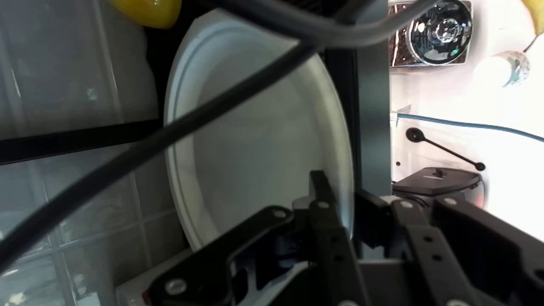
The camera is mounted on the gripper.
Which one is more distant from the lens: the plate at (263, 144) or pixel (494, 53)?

pixel (494, 53)

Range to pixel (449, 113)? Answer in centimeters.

approximately 78.1 centimeters

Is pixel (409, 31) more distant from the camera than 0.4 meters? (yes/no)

yes

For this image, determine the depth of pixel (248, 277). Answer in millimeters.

approximately 102 millimeters

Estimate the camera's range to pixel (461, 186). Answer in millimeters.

approximately 685 millimeters

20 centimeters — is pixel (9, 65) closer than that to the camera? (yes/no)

no

